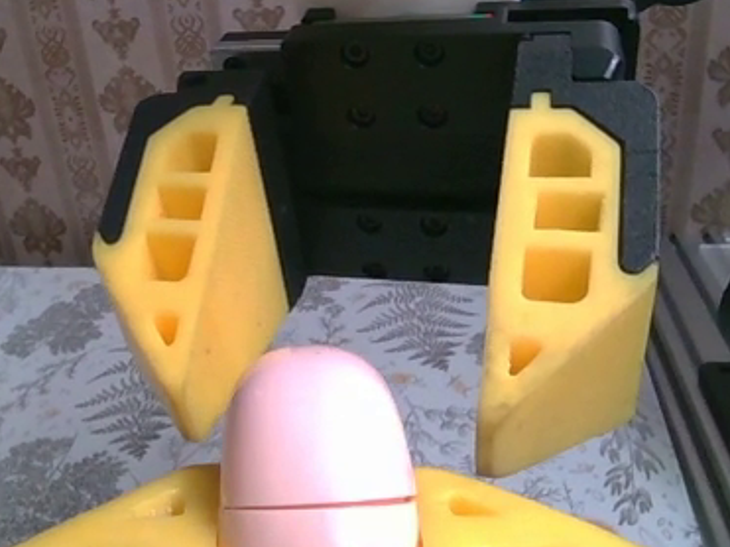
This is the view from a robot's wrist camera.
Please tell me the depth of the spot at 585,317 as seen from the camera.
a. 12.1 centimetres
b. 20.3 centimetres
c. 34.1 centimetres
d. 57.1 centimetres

a

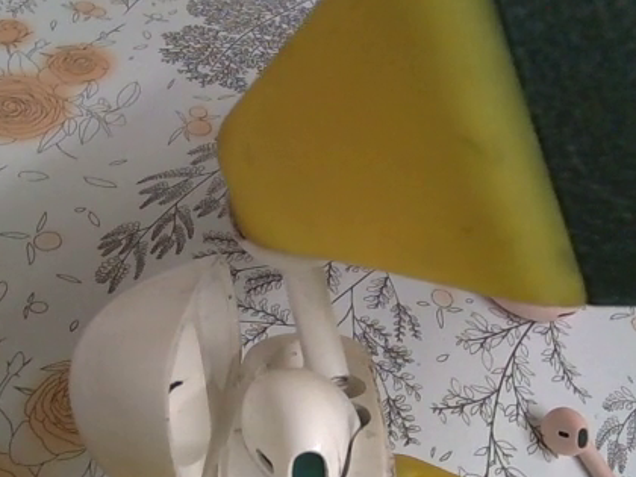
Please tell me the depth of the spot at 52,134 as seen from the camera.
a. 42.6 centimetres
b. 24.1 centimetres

b

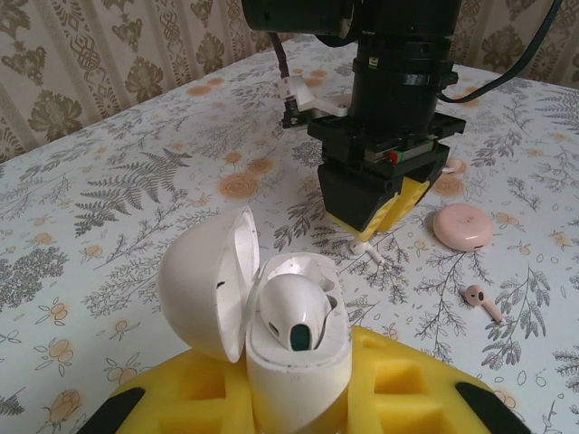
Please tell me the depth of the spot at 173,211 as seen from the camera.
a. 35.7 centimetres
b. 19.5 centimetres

a

